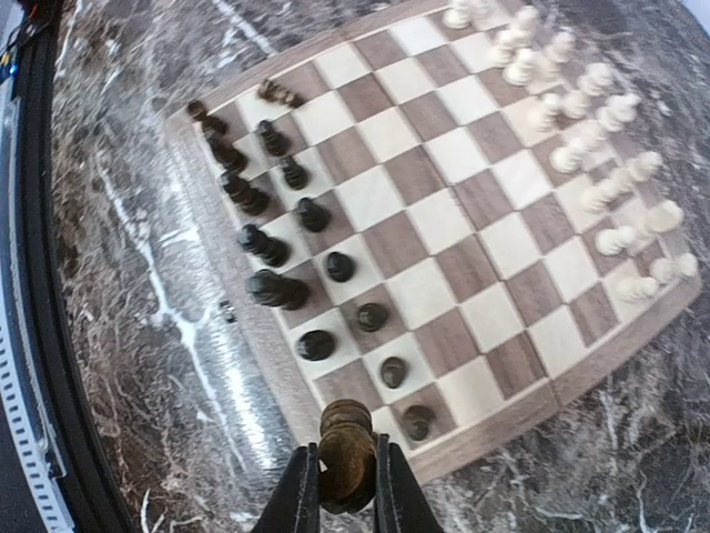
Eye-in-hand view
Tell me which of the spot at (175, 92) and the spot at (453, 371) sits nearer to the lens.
The spot at (453, 371)
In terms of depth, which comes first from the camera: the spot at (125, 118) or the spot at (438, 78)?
The spot at (438, 78)
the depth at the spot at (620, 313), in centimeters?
Roughly 18.9 cm
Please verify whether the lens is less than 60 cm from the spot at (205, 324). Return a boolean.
True
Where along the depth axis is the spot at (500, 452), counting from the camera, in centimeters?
Roughly 20.9 cm
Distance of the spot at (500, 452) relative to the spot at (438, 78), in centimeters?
Roughly 24.3 cm
